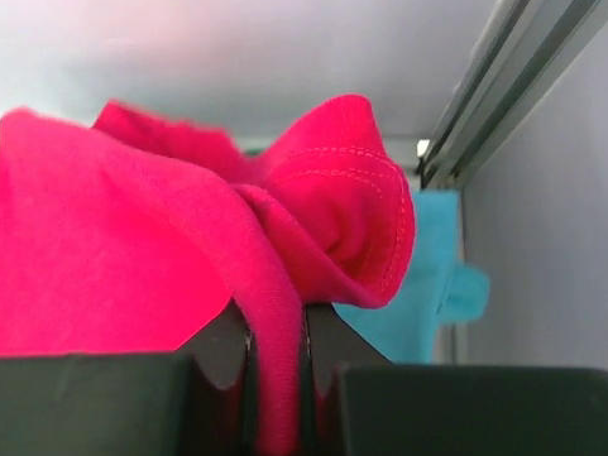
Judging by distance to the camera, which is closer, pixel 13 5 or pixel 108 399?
pixel 108 399

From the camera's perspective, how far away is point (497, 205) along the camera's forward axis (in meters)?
0.305

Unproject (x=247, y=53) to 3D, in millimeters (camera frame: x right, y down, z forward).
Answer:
(-31, -96, 271)

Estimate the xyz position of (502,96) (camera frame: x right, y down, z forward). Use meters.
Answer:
(0.109, -0.072, 0.273)

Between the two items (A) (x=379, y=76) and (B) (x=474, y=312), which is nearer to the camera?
(B) (x=474, y=312)

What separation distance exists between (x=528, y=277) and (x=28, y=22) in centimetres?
29.2

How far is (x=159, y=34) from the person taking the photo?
0.257 meters

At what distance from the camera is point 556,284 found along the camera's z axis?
0.233m

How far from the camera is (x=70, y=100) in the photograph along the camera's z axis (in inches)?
12.72

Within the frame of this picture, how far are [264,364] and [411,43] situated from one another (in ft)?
0.707

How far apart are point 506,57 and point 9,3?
0.813 ft

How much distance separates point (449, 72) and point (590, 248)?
0.129 m

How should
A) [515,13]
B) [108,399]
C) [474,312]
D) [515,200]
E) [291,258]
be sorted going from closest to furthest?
[108,399] → [291,258] → [515,13] → [474,312] → [515,200]

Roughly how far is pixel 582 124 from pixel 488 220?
11.1 centimetres

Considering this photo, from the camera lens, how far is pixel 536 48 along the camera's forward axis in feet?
0.769

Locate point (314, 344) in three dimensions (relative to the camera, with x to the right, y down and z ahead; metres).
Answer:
(0.002, 0.021, 0.091)

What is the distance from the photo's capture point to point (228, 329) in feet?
0.324

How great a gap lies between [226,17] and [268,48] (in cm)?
3.1

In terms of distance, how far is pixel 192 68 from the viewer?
0.287 m

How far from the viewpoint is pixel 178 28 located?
253 millimetres

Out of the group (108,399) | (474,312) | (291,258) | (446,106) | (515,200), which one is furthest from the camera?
(446,106)

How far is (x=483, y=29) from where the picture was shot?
0.811 ft

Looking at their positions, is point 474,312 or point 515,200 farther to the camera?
point 515,200
